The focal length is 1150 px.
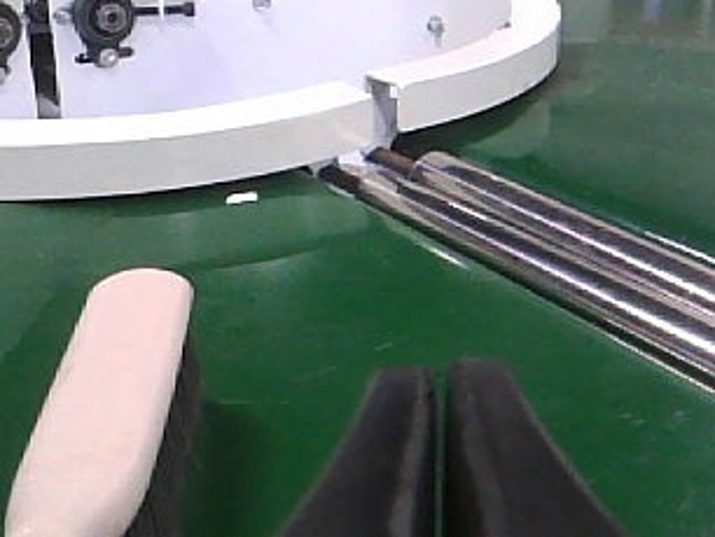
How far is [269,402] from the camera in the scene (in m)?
0.46

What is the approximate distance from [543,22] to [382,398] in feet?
2.47

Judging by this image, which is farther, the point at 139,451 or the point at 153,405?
the point at 153,405

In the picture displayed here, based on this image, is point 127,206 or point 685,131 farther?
point 685,131

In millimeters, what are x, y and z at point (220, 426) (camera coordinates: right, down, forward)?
(-51, 59, 448)

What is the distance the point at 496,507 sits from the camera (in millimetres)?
89

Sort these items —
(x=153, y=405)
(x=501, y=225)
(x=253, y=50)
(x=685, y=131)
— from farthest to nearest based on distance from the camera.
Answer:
(x=253, y=50)
(x=685, y=131)
(x=501, y=225)
(x=153, y=405)

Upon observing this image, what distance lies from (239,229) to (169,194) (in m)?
0.06

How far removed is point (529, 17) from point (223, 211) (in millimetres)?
343

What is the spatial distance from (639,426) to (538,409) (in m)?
0.04

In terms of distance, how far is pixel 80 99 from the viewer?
3.764 ft

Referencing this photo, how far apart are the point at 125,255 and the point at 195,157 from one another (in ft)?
0.28

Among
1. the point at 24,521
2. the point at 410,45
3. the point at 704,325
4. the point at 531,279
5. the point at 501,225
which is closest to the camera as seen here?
the point at 24,521

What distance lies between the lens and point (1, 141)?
0.62 metres

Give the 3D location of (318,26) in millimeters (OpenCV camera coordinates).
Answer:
(-38, -241, 1140)

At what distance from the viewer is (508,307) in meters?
0.53

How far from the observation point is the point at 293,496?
1.341 feet

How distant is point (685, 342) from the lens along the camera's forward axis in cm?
49.6

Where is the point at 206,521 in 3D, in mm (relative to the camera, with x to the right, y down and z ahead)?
(-49, 84, 399)

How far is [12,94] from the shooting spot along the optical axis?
3.589 ft

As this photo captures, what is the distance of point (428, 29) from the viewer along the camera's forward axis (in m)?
1.07

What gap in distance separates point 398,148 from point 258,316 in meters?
0.23

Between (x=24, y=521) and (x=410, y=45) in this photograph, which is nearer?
(x=24, y=521)
